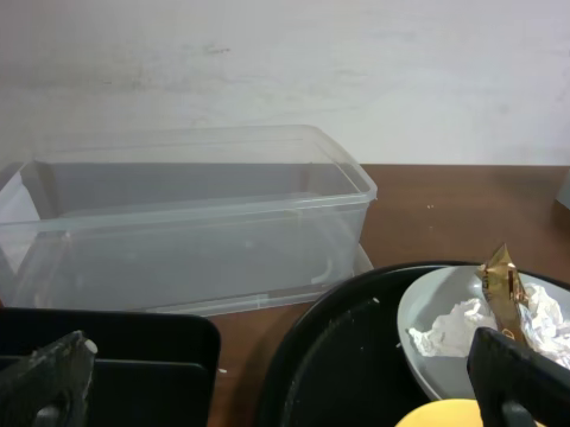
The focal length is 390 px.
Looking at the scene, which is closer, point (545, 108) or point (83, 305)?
point (83, 305)

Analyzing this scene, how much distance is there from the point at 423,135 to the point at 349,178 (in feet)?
1.103

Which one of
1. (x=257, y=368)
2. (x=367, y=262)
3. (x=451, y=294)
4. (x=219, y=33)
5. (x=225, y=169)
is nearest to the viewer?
(x=257, y=368)

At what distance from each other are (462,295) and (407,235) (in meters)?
0.120

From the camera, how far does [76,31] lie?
1.695ft

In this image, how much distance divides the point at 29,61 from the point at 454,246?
61.0 cm

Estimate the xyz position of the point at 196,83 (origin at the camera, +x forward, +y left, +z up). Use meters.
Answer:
(0.567, 0.130, 0.192)

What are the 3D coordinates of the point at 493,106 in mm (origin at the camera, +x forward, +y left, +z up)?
(622, -338, 174)

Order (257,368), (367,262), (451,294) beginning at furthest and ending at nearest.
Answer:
(367,262) → (451,294) → (257,368)

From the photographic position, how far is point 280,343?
0.943ft

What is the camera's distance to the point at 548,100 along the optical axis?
0.625m

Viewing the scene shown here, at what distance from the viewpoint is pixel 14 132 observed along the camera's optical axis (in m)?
0.575

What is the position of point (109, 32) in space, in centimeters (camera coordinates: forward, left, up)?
(52.2, 23.9, 24.7)

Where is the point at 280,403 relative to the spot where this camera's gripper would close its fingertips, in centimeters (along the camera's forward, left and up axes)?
(16.7, 0.1, -9.6)

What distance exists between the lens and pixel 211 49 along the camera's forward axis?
0.547 metres

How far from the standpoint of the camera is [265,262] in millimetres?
337

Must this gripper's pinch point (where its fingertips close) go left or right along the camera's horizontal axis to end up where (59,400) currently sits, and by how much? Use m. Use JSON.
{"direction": "left", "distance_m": 0.047}

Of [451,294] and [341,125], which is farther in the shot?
[341,125]

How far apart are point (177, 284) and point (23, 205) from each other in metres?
0.162

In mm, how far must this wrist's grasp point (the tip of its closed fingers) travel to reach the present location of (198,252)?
226

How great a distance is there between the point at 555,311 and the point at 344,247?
0.185 meters

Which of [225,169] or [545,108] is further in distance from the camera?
[545,108]

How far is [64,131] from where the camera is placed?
0.581 meters

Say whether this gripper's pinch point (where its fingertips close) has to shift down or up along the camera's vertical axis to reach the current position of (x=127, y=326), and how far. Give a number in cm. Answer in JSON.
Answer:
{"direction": "down", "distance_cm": 4.9}

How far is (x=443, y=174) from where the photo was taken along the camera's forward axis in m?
0.629

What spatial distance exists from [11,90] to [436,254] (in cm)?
61.3

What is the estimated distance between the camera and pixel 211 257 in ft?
1.044
